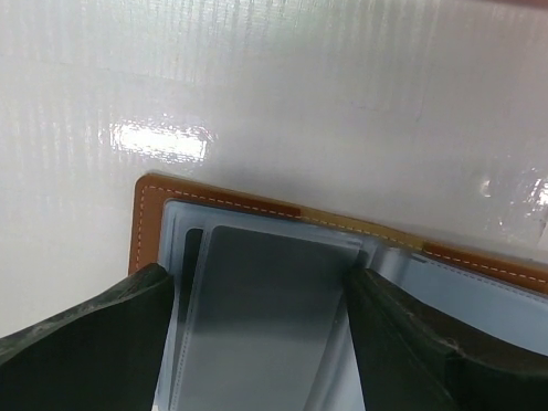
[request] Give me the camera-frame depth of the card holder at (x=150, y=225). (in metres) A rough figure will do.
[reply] 0.15 metres
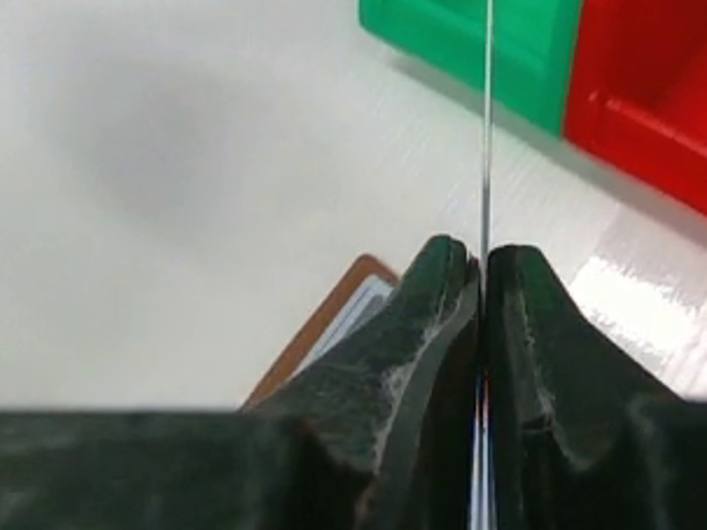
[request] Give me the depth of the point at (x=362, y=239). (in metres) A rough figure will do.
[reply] 0.40 metres
